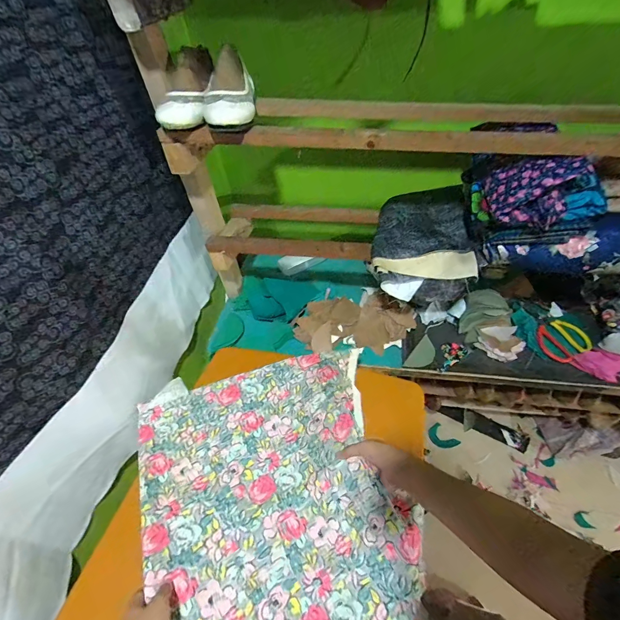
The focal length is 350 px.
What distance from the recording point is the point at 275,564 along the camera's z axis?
504mm

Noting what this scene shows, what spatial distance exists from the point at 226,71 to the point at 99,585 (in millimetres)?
925

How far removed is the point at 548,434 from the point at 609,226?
91.0 centimetres

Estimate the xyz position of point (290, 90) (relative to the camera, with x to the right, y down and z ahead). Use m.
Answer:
(-0.047, -0.540, 0.884)

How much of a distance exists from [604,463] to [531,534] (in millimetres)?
1155

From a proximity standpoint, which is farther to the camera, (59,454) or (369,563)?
(59,454)

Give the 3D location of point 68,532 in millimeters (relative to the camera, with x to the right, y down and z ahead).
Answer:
(-412, 383, 602)

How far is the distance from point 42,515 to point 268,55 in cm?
101.7

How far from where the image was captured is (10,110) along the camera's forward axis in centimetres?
46.2

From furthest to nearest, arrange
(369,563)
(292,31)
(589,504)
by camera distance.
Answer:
(589,504) > (292,31) > (369,563)

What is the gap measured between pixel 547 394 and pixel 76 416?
3.572ft

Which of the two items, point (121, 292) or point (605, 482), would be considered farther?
point (605, 482)

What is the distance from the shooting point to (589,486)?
3.646 feet

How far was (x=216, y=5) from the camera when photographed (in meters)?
0.79

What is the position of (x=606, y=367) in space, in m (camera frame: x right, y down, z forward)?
(0.667, 0.130, 0.744)

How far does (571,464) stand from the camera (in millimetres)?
1146

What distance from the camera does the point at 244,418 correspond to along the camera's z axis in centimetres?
67.1

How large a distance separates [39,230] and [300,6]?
0.69 m

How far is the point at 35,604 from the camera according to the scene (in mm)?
527

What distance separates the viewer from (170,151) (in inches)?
25.48

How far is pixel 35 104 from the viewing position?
497mm

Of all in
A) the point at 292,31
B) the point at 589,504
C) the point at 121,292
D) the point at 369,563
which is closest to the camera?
the point at 369,563

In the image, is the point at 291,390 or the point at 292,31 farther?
the point at 292,31
